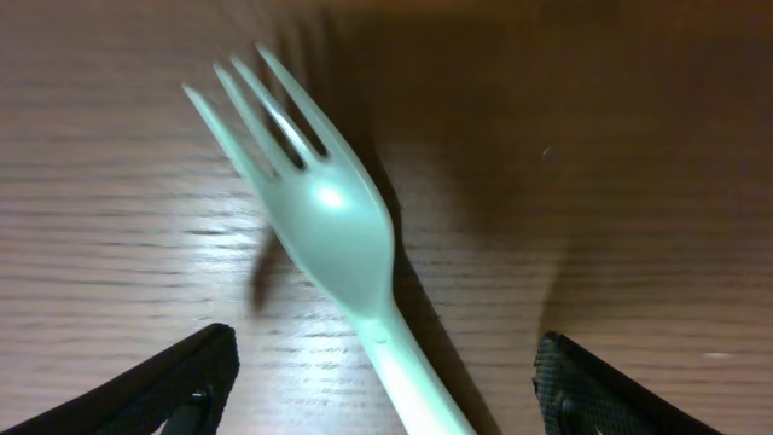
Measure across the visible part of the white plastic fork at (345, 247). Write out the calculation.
Physical size ≈ 2.4 cm
Endpoints: (305, 273), (391, 219)
Size in the image = √((391 − 305)² + (273 − 219)²) = 102 px
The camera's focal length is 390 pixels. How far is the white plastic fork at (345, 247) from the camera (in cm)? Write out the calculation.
Depth = focal length × physical size / size in the image = 390 × 2.4 / 102 = 9.2 cm
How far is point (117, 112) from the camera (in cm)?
8.6
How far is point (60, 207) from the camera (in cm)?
9.6
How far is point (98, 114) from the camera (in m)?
0.09
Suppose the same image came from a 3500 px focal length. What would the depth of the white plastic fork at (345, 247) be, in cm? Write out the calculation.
Depth = focal length × physical size / size in the image = 3500 × 2.4 / 102 = 82.4 cm
